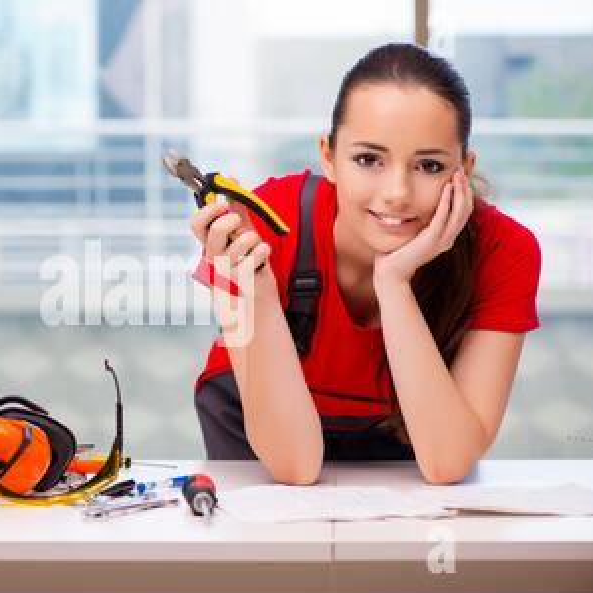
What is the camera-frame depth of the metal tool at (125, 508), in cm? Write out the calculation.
Edges: (84, 513), (179, 498)
Actual size across the view ≈ 9.9 cm
Size in the image = √((179 − 84)² + (513 − 498)²) = 96 px
Focal length ≈ 2250 px
Depth = focal length × actual size / size in the image = 2250 × 9.9 / 96 = 232.0 cm
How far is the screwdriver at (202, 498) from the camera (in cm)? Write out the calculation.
Edges: (200, 474), (200, 516)
Actual size across the view ≈ 4.4 cm
Size in the image = 516 − 474 = 42 px
Depth = focal length × actual size / size in the image = 2250 × 4.4 / 42 = 235.7 cm
